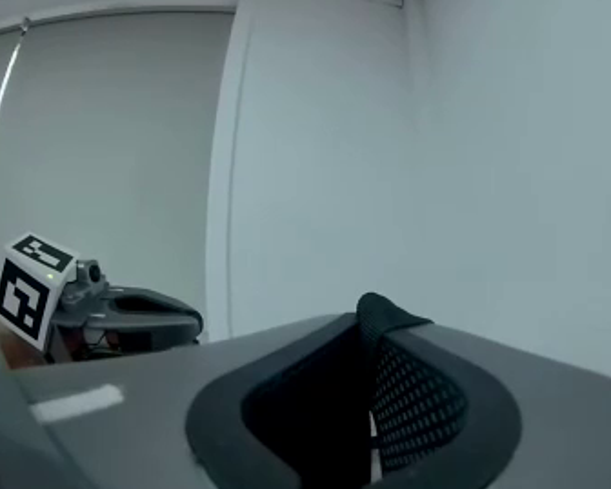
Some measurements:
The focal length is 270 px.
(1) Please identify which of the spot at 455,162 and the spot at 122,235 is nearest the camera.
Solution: the spot at 455,162
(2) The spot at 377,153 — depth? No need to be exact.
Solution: 1.3 m
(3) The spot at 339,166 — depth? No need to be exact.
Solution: 1.3 m
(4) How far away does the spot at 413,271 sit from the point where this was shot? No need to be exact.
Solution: 1.4 m
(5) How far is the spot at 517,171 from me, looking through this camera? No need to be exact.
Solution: 0.7 m
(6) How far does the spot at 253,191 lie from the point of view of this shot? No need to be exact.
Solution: 1.3 m
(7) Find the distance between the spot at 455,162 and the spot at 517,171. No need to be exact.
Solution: 0.4 m
